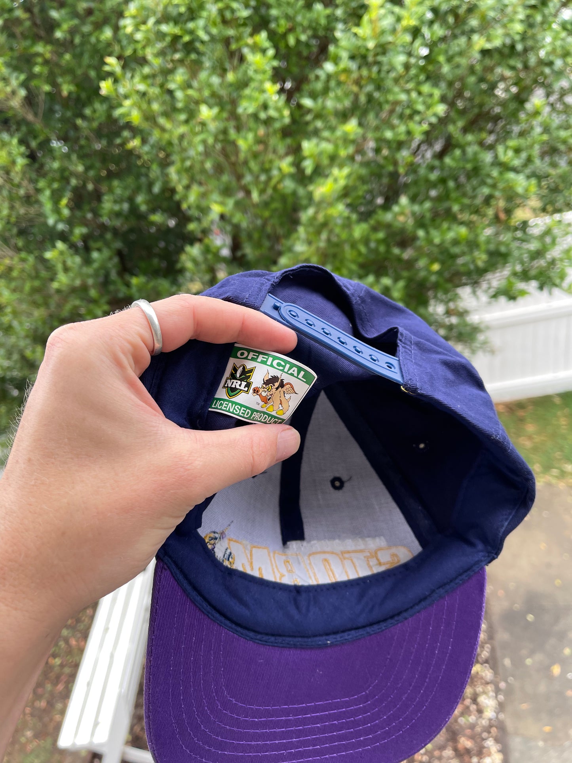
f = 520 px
I'd like to know the width of the nrl licensed product label at pixel (261, 386). In centimeters, please.
Probably around 4.1 centimeters.
Length of the silver ring on finger at pixel (151, 324) in centimeters?
2.1 centimeters.
Tell me how far into the scene the silver ring on finger at pixel (151, 324) sits, measured from the camera. In centimeters, please.
19.4 centimeters.
